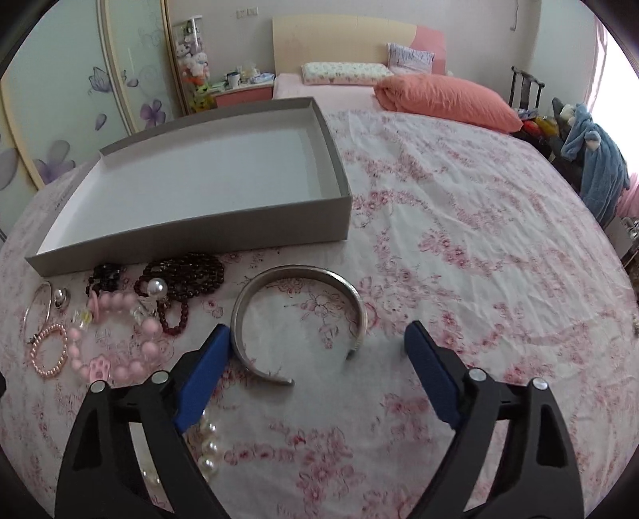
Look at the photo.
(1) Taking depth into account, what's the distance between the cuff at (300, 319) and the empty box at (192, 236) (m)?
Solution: I'd say 0.078 m.
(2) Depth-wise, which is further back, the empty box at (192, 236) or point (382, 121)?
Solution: I think point (382, 121).
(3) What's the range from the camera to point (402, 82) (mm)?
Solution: 843 mm.
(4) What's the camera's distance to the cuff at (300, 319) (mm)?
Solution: It's about 123 mm away.
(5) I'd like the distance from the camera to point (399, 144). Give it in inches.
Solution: Close to 9.3 in.
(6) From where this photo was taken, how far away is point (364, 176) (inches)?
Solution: 7.8 in or so.
